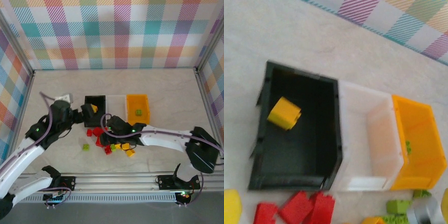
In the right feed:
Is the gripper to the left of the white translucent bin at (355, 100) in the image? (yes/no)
yes
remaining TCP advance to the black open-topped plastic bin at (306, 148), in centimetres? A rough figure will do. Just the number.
23
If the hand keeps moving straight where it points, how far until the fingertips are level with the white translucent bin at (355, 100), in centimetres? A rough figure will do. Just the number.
31
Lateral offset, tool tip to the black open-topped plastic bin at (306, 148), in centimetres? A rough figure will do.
6 to the left
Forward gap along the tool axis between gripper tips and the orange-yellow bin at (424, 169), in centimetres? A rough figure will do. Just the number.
28
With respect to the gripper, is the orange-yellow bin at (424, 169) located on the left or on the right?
right
